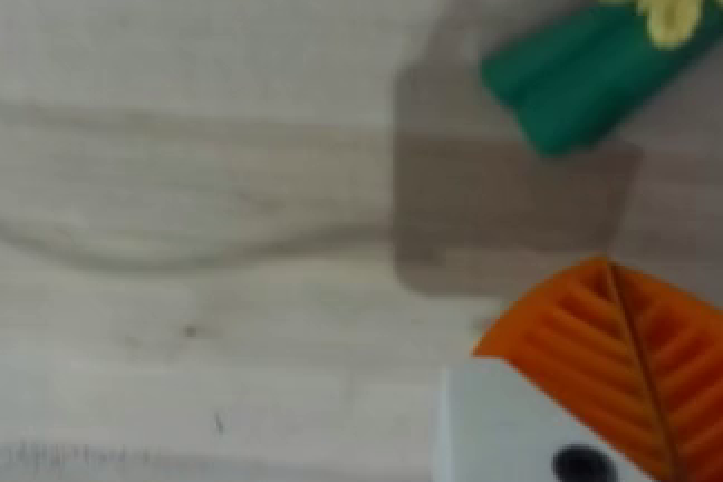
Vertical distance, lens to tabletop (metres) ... 0.171
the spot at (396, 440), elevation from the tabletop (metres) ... 0.000
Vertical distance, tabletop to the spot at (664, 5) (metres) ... 0.017
